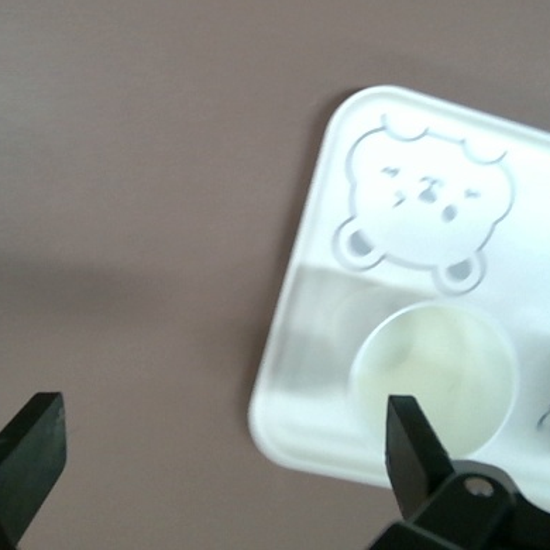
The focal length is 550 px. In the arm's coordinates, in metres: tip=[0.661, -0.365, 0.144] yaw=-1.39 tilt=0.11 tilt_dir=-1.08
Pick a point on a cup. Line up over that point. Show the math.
Cup: pixel (439, 351)
Going straight down, the gripper lands at: (214, 314)
Offset right in the picture ≈ 0.130 m
Offset up in the picture ≈ -0.027 m
Picture right, in the arm's axes = (cos(yaw), sin(yaw)) = (cos(-1.39), sin(-1.39)) = (0.180, -0.984)
Picture up, in the arm's axes = (-sin(yaw), cos(yaw)) = (0.984, 0.180)
Move = offset right × picture right + offset up × picture up = 0.130 × (0.180, -0.984) + (-0.027) × (0.984, 0.180) = (-0.003, -0.133) m
Goal = tip + move = (0.661, -0.365) + (-0.003, -0.133) = (0.658, -0.498) m
Length of the move = √((-0.003)² + (-0.133)²) = 0.133 m
Lined up before the move (within 0.02 m)? 0.133 ≥ 0.02, so no
